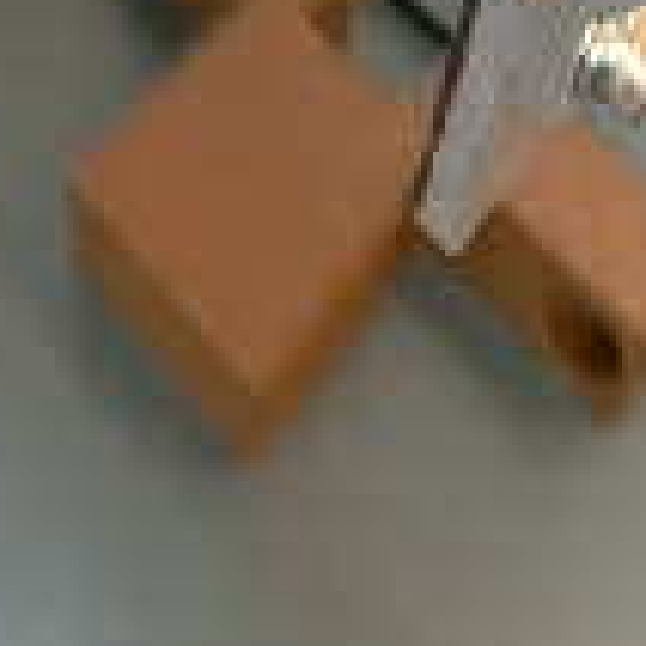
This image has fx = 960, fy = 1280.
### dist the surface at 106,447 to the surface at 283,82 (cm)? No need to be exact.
8 centimetres

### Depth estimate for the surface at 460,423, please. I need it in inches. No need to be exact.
10 inches

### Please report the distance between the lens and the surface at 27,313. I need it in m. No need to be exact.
0.23 metres

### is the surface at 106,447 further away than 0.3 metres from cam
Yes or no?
no

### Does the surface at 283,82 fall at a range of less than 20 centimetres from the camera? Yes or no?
no

